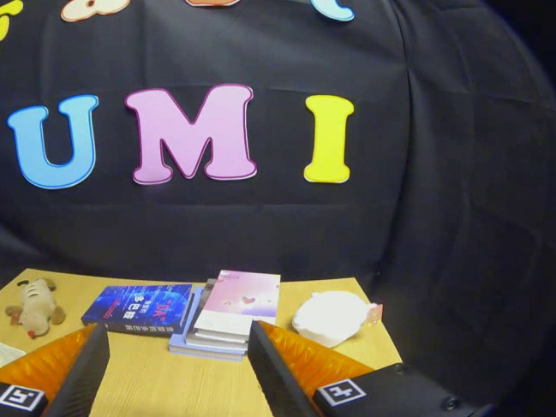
Prompt: Report the depth value at the stuffed toy at pixel (36, 307). A rough figure will do.
Response: ~47 centimeters.

Prompt: The stuffed toy at pixel (36, 307) is how far from the spot at (202, 132)? A rough figure will do.
Response: ~72 centimeters.

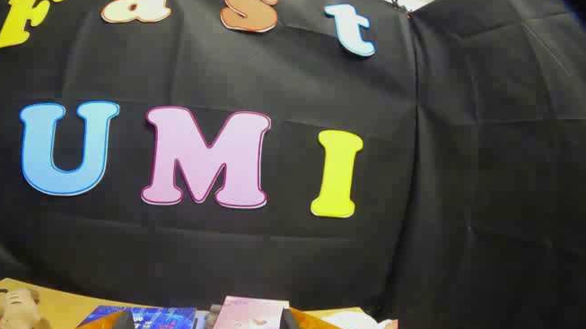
Prompt: Report the depth value at the spot at (3, 281). A rough figure will do.
Response: ~53 centimeters.

Prompt: The blue book at pixel (156, 326) is how far from the small plush toy at pixel (16, 316)? A rough figure will do.
Response: ~34 centimeters.

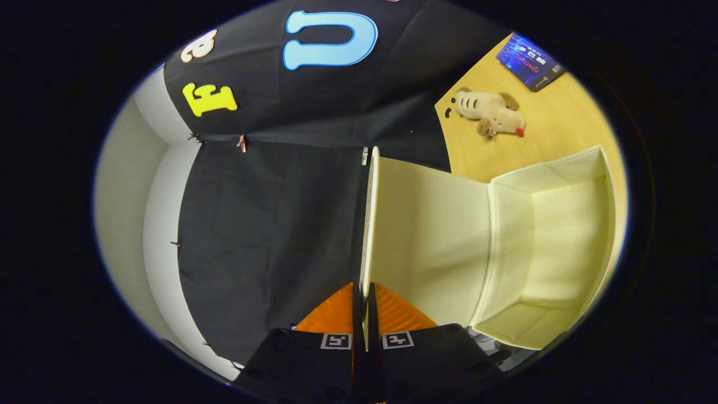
Prompt: Report the depth value at the spot at (298, 231). A rough figure will do.
Response: ~81 centimeters.

Prompt: The beige plush toy at pixel (491, 112) is how far from the spot at (292, 277)? A rough figure will do.
Response: ~100 centimeters.

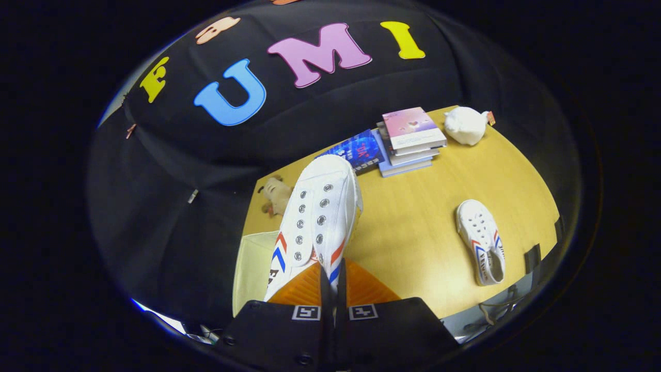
Prompt: Report the depth value at the spot at (282, 210). A rough figure will do.
Response: ~57 centimeters.

Prompt: The small tan plush at pixel (276, 195) is how far from the cream storage box at pixel (253, 263)? A rough figure will do.
Response: ~31 centimeters.

